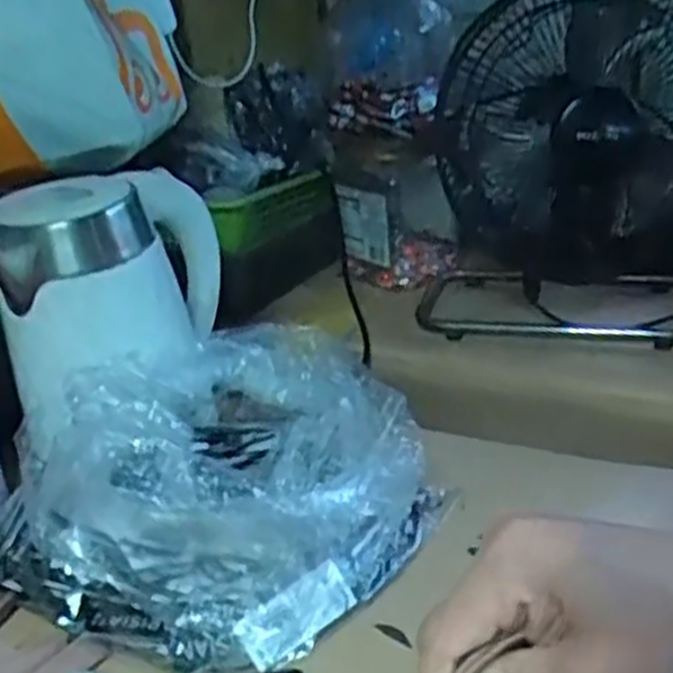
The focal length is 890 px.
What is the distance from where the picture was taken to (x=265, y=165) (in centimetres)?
102.7

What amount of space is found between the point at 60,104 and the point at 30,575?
40.5 centimetres

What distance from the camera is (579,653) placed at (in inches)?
11.30

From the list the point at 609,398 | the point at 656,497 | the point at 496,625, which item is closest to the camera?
the point at 496,625

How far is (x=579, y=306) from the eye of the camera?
923 mm

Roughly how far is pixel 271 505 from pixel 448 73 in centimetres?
56.4

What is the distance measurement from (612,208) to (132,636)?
0.62m

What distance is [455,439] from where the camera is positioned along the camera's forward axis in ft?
2.27

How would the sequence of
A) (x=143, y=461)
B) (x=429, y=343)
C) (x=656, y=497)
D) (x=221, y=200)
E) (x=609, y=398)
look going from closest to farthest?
1. (x=143, y=461)
2. (x=656, y=497)
3. (x=609, y=398)
4. (x=429, y=343)
5. (x=221, y=200)

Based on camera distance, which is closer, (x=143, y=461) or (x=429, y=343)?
(x=143, y=461)

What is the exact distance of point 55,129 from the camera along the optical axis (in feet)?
2.52

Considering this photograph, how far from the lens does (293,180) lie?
1041 millimetres

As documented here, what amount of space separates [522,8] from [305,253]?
1.503ft

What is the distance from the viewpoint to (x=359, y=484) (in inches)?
20.14

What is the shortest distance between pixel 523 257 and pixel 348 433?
48.1 centimetres

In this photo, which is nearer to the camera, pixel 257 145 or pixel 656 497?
pixel 656 497

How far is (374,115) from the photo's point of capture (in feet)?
3.20

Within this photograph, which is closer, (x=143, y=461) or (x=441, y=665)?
(x=441, y=665)

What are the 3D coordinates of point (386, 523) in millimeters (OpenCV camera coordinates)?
(31, 115, 537)

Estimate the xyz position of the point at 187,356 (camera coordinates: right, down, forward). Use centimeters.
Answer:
(-10.6, 1.5, 63.8)

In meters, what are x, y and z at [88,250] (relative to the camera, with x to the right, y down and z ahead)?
(-0.180, -0.062, 0.654)

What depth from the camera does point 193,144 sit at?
1.04 m

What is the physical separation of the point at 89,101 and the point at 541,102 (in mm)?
404
